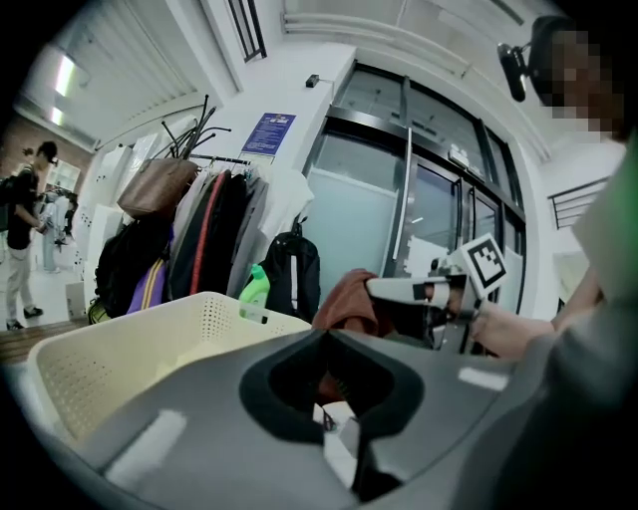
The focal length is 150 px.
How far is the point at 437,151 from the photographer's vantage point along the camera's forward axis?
1296 mm

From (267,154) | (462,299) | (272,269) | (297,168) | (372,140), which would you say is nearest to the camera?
(462,299)

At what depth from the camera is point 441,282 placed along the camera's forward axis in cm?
15.0

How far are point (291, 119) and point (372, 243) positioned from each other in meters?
1.278

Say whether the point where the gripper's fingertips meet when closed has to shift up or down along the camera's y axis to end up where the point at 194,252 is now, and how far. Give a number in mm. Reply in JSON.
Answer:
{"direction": "up", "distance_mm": 62}

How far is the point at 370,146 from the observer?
4.638 ft

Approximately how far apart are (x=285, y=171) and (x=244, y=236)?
48.1cm

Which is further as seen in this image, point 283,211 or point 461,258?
point 283,211

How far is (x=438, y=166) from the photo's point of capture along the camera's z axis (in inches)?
53.38

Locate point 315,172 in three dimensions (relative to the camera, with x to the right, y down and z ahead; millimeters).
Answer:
(-89, -784, 1334)

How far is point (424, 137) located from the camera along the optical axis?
130.2 cm

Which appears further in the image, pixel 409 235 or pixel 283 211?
pixel 409 235

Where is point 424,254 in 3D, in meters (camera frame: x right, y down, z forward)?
(0.946, 0.001, 1.283)

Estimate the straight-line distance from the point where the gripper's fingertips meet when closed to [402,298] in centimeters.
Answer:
10.0

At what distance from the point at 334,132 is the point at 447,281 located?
1885 mm

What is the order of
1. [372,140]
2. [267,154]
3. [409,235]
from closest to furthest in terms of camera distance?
[267,154] < [409,235] < [372,140]

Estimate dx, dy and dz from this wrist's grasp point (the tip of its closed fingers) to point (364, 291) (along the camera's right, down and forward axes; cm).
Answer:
(4.1, -0.7, 7.2)

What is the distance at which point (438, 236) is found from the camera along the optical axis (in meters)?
1.305

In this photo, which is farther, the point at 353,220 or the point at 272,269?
the point at 353,220

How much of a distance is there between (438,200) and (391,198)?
0.573m

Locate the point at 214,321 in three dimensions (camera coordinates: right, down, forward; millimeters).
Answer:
(-263, 160, 295)

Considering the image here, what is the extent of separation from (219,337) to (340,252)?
1.096 m

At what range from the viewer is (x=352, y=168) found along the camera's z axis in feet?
4.506

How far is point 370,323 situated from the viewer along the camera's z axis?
0.146m

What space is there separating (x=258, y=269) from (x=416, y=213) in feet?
4.857

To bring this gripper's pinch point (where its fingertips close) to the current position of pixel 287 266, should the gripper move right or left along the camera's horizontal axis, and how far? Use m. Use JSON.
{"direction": "left", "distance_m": 0.184}

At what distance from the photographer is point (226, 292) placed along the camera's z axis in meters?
0.569
